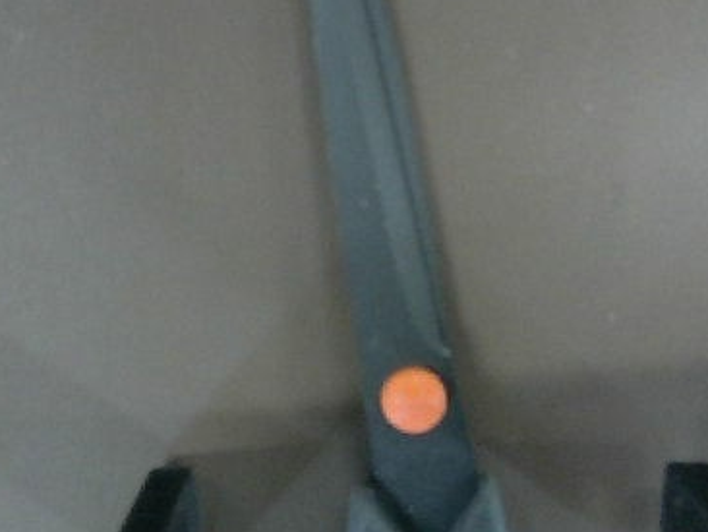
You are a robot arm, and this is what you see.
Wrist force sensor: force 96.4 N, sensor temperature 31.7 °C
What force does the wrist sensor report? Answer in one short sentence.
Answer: The wrist sensor reports a force of 96.4 N.
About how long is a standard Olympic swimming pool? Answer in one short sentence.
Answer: A standard Olympic swimming pool is 50 metres long.
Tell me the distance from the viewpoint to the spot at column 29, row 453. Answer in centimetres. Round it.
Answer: 15
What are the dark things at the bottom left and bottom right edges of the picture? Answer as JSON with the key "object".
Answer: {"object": "gripper fingers"}
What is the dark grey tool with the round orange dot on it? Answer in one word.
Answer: Scissors
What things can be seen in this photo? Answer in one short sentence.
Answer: There is a pair of dark scissors with an orange pivot on a plain brownish-grey surface, with the gripper's fingers at the edges.
